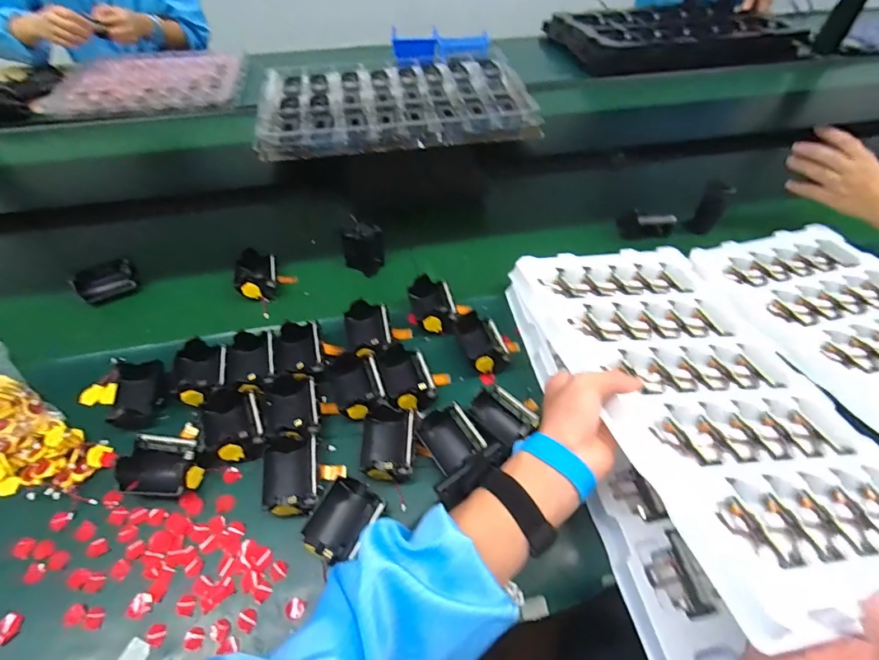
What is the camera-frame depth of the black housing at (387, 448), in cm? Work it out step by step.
Opposite edges: (386, 406), (386, 481)
True size across the view ≈ 7.7 cm
Size in pixels = 481 - 406 = 75 px
Focal length ≈ 440 px
Depth = focal length × true size / size in pixels = 440 × 7.7 / 75 = 45.2 cm
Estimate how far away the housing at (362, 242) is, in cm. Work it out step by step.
Opposite edges: (364, 222), (365, 276)
True size across the view ≈ 7.5 cm
Size in pixels = √((365 - 364)² + (276 - 222)²) = 54 px
Depth = focal length × true size / size in pixels = 440 × 7.5 / 54 = 61.1 cm
